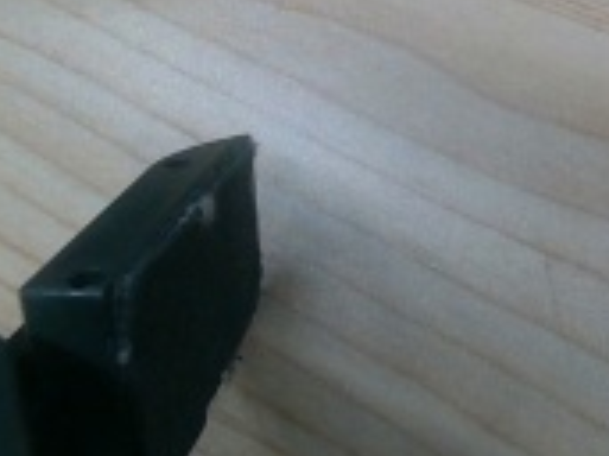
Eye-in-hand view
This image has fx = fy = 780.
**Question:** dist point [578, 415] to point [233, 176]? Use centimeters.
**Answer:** 5.1 cm

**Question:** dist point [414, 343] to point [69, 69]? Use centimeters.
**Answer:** 7.0 cm

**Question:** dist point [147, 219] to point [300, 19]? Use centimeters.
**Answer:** 6.2 cm

